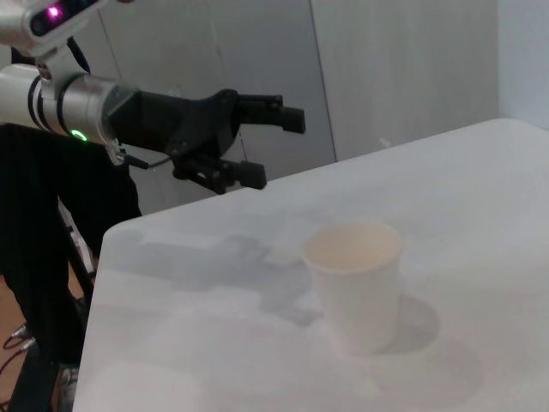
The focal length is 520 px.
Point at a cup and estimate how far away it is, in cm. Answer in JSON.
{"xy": [353, 279], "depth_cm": 36.0}
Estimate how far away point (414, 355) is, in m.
0.393
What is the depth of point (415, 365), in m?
0.384
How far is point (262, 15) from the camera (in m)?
1.928
